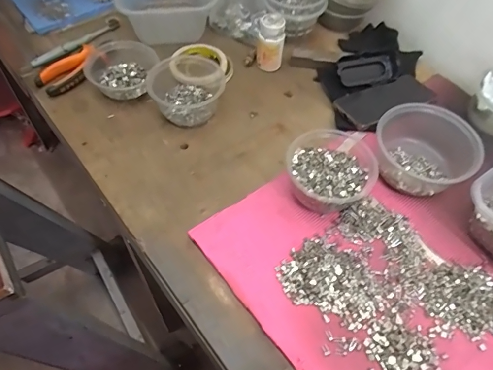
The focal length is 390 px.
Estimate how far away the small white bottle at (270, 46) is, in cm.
66.1
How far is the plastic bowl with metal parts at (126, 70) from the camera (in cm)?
64.5
